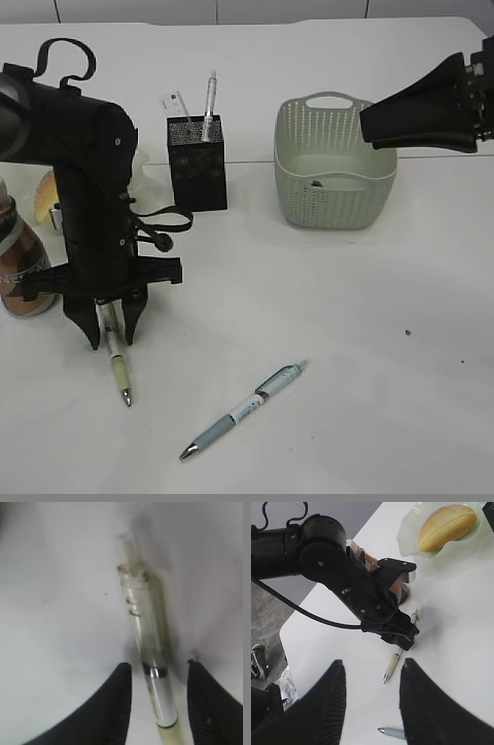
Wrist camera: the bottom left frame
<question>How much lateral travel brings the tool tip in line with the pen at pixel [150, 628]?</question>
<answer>Left: 0.4 cm.</answer>
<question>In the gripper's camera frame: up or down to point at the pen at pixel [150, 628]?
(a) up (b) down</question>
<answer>a</answer>
